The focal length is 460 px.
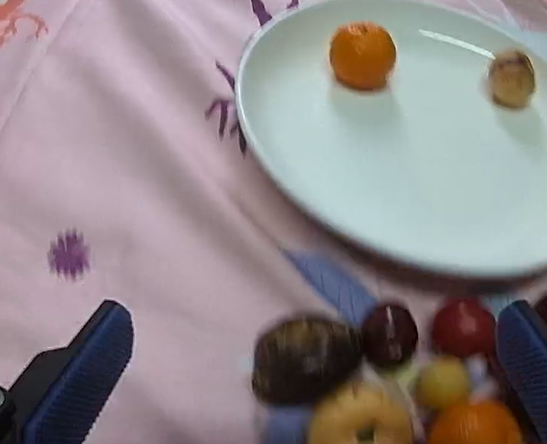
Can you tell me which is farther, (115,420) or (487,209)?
(487,209)

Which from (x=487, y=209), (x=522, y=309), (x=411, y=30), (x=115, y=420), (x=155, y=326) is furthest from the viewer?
(x=411, y=30)

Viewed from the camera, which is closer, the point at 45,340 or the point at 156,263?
the point at 45,340

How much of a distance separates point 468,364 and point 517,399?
37 mm

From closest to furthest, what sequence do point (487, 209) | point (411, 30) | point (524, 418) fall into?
point (524, 418) → point (487, 209) → point (411, 30)

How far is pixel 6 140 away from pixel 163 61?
0.421 ft

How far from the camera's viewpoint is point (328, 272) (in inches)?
9.16

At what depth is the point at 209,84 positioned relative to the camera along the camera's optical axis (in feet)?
0.985

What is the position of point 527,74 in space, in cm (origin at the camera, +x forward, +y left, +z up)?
(28.8, -18.4, 10.5)

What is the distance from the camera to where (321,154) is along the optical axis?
0.890 ft

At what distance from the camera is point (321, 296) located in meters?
0.225

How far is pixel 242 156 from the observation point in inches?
10.65

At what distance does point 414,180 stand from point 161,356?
0.562 ft

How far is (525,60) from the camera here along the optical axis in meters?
0.288

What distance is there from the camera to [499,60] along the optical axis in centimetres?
29.4

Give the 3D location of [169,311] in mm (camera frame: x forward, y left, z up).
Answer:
(218, 50, -43)

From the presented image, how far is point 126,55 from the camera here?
32.6cm

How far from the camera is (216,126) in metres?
0.285

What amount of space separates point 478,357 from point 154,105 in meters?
0.244

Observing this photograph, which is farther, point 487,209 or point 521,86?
point 521,86

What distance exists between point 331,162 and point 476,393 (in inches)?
5.99

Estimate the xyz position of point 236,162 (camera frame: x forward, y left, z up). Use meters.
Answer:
(0.268, 0.021, 0.034)

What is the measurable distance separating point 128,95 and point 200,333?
174 mm
